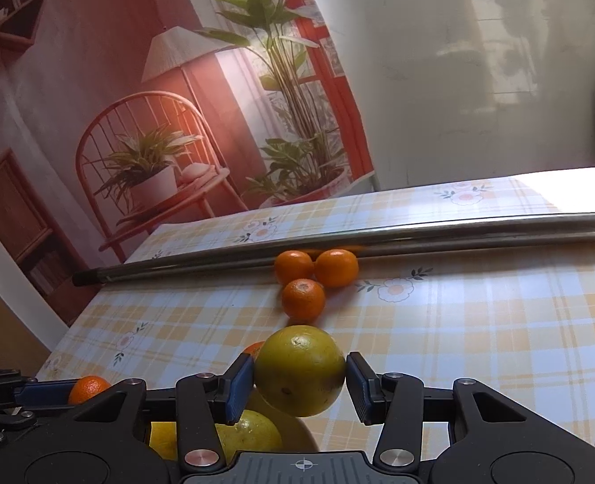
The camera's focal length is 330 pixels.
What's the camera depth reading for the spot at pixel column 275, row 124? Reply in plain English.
In camera coordinates, the spot at pixel column 275, row 124 has a depth of 39.7 inches.
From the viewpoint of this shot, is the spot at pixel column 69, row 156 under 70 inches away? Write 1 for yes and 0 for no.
1
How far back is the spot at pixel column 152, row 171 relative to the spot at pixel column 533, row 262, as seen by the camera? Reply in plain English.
The extra depth of the spot at pixel column 152, row 171 over the spot at pixel column 533, row 262 is 26.1 inches.
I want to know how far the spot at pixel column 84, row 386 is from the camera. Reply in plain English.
The camera sees the spot at pixel column 84, row 386 at a depth of 5.9 inches.
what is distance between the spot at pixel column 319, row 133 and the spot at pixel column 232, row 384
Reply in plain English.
The direct distance between the spot at pixel column 319, row 133 and the spot at pixel column 232, row 384 works out to 41.8 inches.
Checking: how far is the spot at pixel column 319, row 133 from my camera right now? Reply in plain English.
From the viewpoint of this photo, the spot at pixel column 319, row 133 is 42.3 inches away.
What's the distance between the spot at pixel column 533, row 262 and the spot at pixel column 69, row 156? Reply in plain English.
The spot at pixel column 69, row 156 lies at a distance from the spot at pixel column 533, row 262 of about 41.0 inches.
